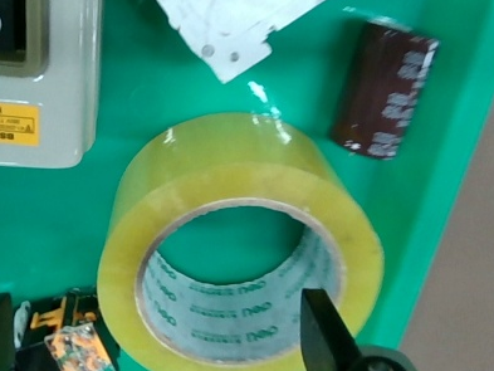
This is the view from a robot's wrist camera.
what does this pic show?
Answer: A wrist camera view of a green tray with a roll of yellowish tape and assorted hardware and electronic parts in it.
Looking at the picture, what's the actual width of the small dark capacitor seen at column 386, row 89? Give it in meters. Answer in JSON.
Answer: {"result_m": 0.026}
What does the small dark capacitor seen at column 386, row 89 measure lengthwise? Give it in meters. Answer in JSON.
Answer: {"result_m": 0.051}
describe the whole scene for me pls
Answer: A green tray holds a mix of items seen from above, with a big roll of clear yellowish tape in the middle. A dark brown cylinder with white print lies at the upper right, a metal plate with holes is at the top, and a grey casing with a yellow label is at the upper left. Black gripper parts show along the bottom edge, and a greyish surface is visible beyond the tray on the right.
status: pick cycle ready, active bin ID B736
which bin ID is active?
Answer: The active bin ID is B736.
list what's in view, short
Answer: tape roll, brown cylinder with white print, metal plate, grey casing, green tray, gripper fingers, small electronic parts
